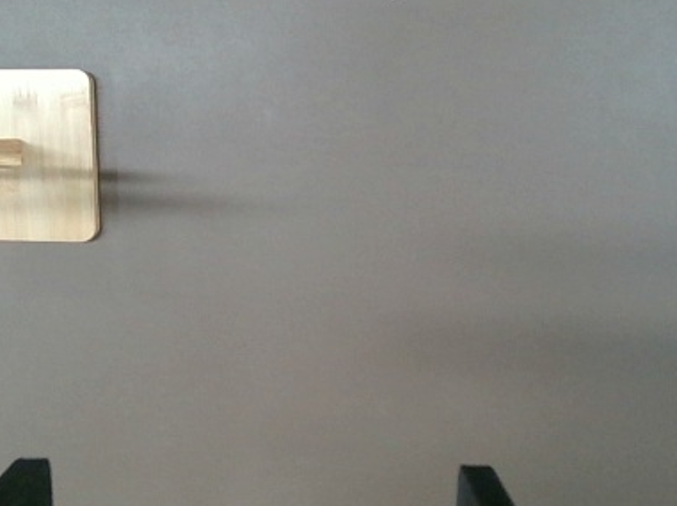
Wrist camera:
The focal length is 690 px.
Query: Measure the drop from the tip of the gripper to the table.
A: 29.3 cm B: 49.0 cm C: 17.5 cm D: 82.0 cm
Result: B
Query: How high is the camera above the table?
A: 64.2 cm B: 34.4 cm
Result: A
